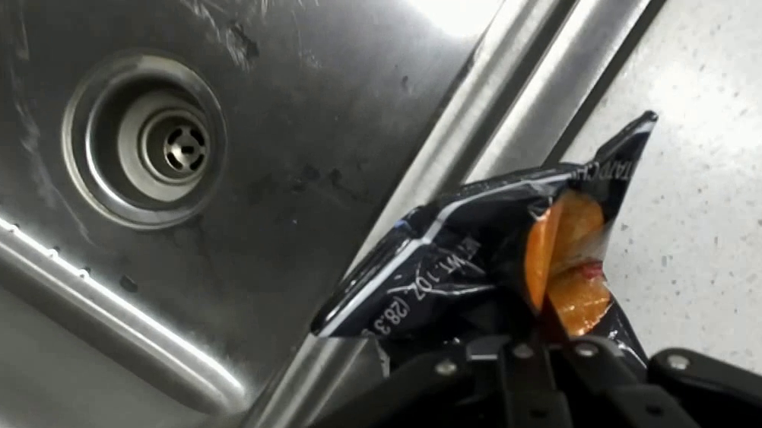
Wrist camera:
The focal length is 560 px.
- From the camera's view, to reach the black packet, which way must the drain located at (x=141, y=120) travel horizontally?
[1] left
[2] right
- 2
- Is the width of the drain smaller than 4.7 centimeters?
[1] No
[2] Yes
- 1
- If the robot picked up the drain and carried it to the black packet, would that object end up farther from the camera or closer to it than where it started?
[1] farther
[2] closer
- 2
- Compared to the drain, which way vertically is the black packet in the image, down or up?
[1] up
[2] down
- 2
